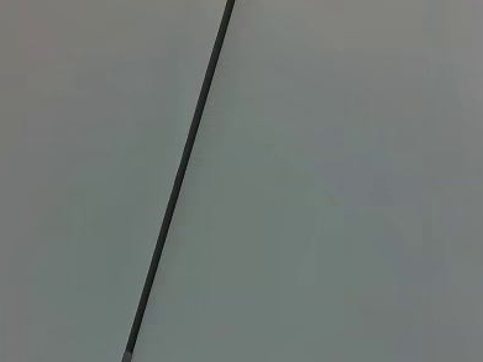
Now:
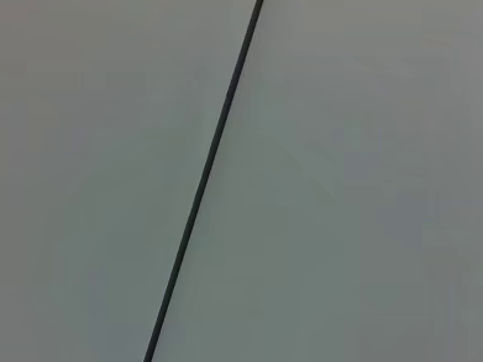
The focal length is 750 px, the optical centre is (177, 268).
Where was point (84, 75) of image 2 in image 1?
[58, 63]
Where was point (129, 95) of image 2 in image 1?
[104, 82]
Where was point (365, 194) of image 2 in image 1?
[345, 178]
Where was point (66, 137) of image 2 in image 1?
[41, 126]
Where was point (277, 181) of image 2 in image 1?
[256, 166]
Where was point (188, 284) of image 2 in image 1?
[169, 273]
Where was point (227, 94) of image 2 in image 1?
[205, 79]
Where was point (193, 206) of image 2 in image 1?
[172, 194]
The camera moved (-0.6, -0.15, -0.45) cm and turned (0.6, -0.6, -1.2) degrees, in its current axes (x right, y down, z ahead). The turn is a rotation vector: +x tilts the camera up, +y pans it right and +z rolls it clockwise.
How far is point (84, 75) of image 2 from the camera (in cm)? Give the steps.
Same point in image 1: (58, 63)
Lens distortion: small
Without the rotation = (58, 63) rotated by (-0.6, 0.6, 1.2) degrees = (71, 69)
Parallax in x = 71 - 84 = -13 px
Pixels from centre = 71 - 177 = -106 px
Depth = (focal length * move right - pixels from centre * move ahead) / parallax = (750 * (-0.6) - (-106) * (-0.45)) / (-13) = (-450 - 47.7) / (-13) = -497.7 / (-13) = 38.3 cm
